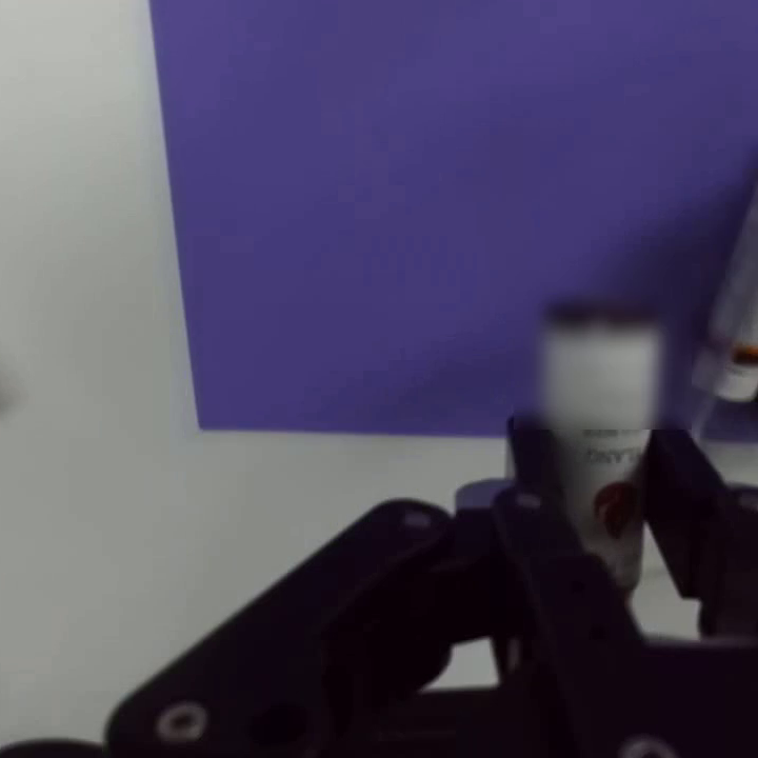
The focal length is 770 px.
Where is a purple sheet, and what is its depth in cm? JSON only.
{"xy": [453, 161], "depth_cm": 23.9}
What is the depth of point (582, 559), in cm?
10.3
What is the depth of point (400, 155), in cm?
23.7
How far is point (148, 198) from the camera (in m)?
0.241
